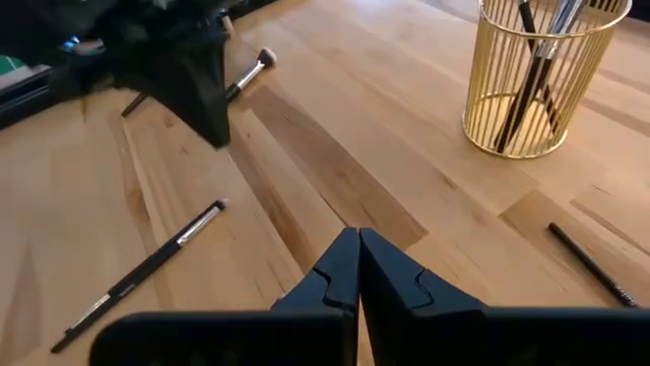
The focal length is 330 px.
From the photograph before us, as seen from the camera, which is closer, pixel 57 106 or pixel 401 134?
pixel 401 134

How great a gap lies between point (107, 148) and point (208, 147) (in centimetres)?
12.9

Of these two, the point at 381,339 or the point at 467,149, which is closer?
the point at 381,339

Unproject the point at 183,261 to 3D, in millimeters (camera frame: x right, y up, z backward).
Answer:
(-114, -61, -254)

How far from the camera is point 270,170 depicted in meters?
0.295

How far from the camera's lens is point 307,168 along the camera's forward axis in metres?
0.289

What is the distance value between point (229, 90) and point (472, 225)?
29.0 cm

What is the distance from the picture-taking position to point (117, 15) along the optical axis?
0.633 feet

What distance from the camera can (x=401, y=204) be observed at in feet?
0.815

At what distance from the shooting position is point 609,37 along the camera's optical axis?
190 millimetres

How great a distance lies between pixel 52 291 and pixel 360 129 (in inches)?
11.30

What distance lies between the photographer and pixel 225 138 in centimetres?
25.0

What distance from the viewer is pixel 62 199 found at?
0.324 m

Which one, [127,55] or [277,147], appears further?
[277,147]

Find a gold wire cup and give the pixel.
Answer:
(533, 75)

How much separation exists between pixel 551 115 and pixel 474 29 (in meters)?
0.185

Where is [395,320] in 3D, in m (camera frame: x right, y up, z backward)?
(0.013, -0.028, -0.067)

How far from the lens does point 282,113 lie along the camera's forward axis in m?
0.341
